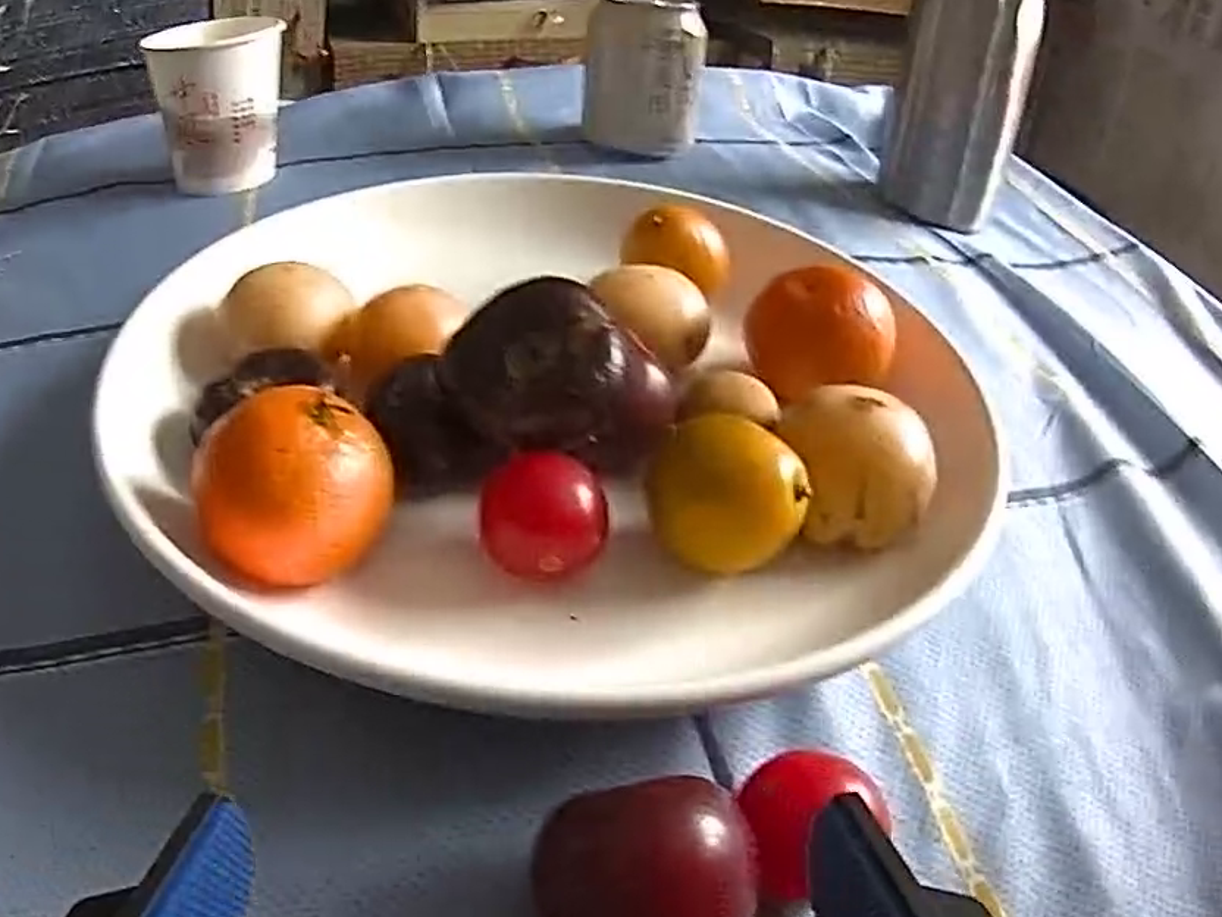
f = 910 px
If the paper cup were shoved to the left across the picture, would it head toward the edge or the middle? the edge
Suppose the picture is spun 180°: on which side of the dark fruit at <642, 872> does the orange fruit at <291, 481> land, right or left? right
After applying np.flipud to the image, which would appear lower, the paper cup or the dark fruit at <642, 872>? the paper cup
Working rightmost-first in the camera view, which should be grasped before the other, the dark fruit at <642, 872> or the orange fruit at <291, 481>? the dark fruit
